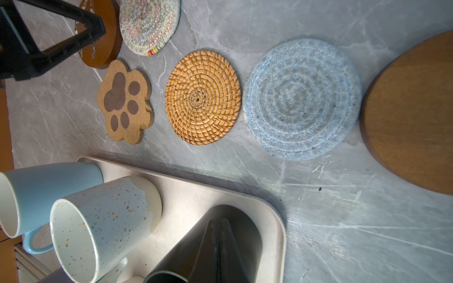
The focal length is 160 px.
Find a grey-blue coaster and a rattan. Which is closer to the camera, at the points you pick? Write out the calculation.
Grey-blue coaster: pixel (302, 99), depth ≈ 15.1 cm
Rattan: pixel (203, 89), depth ≈ 19.4 cm
Comparison: 15.1 < 19.4
Closer to the camera: grey-blue coaster
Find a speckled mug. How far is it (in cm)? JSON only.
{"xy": [101, 220], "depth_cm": 15.8}
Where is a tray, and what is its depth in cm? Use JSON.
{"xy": [189, 197], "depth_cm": 21.7}
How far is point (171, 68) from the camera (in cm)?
21.6
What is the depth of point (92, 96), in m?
0.288
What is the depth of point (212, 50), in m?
0.191
